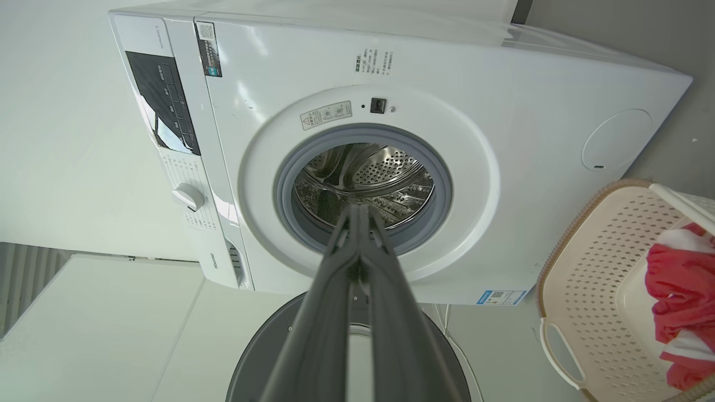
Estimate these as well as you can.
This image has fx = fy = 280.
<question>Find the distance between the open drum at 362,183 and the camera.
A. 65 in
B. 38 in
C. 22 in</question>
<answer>B</answer>
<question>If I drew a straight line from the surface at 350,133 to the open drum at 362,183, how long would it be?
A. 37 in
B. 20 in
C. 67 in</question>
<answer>B</answer>
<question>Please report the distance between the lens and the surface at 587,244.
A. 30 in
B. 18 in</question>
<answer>B</answer>
